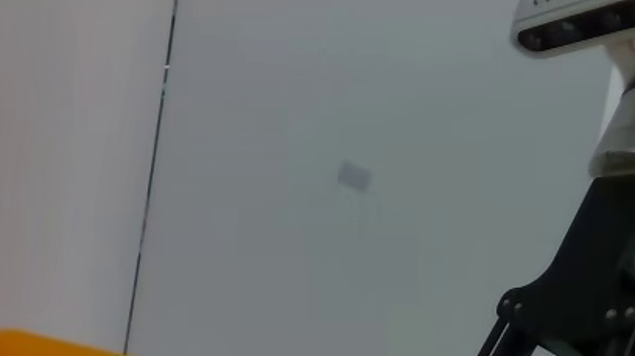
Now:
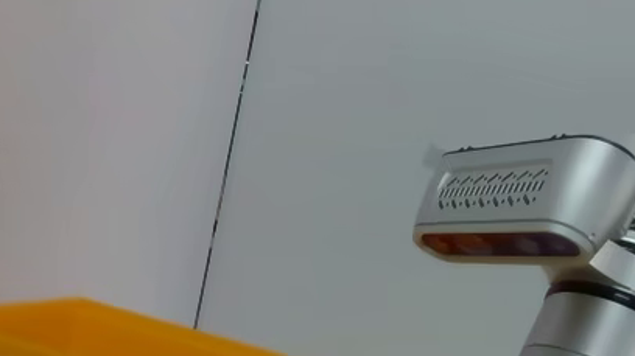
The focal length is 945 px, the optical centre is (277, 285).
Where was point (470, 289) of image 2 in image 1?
[388, 299]
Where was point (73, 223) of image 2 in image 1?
[0, 254]
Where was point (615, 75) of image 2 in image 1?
[512, 93]
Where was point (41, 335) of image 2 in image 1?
out of view
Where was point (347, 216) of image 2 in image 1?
[269, 233]
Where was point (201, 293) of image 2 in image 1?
[130, 312]
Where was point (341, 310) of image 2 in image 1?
[267, 323]
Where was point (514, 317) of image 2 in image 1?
[430, 324]
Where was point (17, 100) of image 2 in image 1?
out of view
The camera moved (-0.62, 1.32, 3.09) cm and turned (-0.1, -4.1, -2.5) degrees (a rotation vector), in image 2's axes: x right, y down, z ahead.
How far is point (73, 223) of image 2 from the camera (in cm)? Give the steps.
Match in image 1: (0, 254)
Lens distortion: small
Corrected for the turn = (0, 254) rotated by (0.1, 4.1, 2.5) degrees = (74, 243)
Shift in y = 243 - 223 = 20 px
Pixels from centre = 243 - 285 = -42 px
Depth = (focal length · move down - pixels from centre · move ahead) / shift = (945 · 1.32 - (-42) · 3.09) / 20 = (1247.4 - (-129.78)) / 20 = 1377.18 / 20 = 68.9 cm
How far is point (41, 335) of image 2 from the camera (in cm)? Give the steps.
Match in image 1: out of view, so can't triangulate
Depth ≈ 55.8 cm
